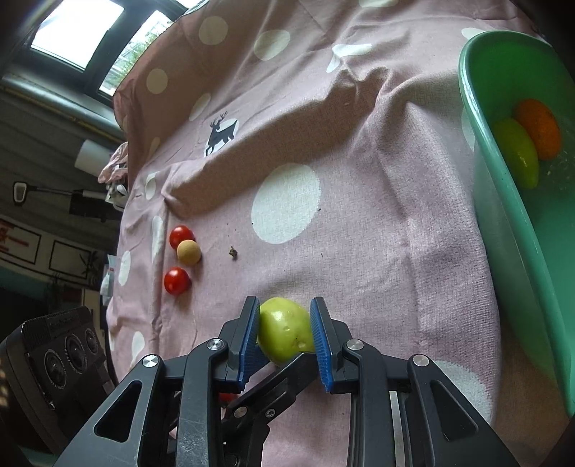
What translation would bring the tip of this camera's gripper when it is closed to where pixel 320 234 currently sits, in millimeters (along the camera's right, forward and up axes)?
(22, 21, 45)

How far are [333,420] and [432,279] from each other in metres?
0.10

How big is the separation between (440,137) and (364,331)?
0.12 m

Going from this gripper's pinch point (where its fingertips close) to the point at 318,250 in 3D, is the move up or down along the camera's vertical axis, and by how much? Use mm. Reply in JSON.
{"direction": "up", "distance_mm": 34}

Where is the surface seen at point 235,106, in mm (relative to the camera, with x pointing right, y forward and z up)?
(-76, 274, 207)

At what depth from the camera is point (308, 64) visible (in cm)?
21.1

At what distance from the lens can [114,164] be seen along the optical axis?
1.703 feet

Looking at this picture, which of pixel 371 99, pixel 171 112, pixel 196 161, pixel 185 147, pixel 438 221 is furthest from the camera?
pixel 171 112

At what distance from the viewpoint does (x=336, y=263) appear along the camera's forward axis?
13.8 centimetres

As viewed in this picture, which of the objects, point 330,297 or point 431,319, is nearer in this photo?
point 431,319

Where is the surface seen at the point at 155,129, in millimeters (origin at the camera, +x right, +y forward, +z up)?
(-340, 440, 303)

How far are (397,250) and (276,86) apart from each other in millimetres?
251

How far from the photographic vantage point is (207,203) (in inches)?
9.25

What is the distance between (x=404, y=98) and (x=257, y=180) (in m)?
0.14

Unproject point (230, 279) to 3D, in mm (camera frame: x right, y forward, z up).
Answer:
(-49, 189, -29)

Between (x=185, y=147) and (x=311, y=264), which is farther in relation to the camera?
(x=185, y=147)

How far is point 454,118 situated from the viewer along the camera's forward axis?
95mm

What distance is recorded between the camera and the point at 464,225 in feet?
0.24

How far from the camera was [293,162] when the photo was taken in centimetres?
18.2

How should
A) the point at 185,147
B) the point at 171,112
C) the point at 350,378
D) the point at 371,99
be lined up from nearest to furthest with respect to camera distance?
1. the point at 350,378
2. the point at 371,99
3. the point at 185,147
4. the point at 171,112

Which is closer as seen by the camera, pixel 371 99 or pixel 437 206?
pixel 437 206

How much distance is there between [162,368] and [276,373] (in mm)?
52

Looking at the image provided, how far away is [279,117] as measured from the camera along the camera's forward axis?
0.533ft

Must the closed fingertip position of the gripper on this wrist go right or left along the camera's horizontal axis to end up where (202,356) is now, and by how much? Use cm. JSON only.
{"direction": "left", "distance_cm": 3.2}

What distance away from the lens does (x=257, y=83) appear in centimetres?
26.0

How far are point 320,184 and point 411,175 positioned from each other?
2.86 inches

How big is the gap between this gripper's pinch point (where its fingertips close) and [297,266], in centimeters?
3.4
